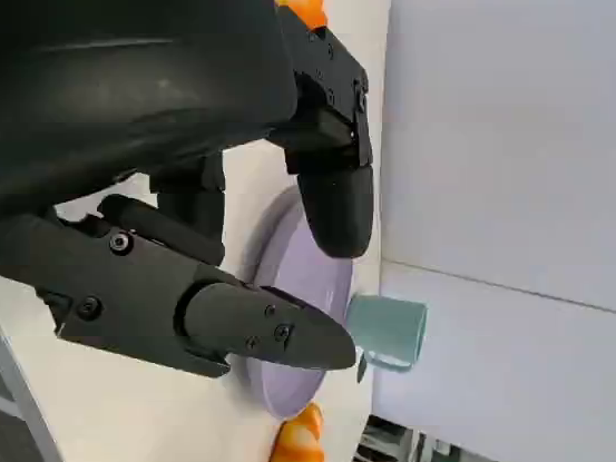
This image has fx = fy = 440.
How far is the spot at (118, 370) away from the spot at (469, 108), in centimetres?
49.2 cm
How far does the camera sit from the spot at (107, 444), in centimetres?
21.4 cm
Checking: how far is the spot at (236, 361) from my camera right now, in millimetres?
332 mm
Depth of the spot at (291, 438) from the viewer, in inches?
16.5 in
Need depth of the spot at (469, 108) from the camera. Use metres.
0.542 m
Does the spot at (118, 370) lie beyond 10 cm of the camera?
Yes
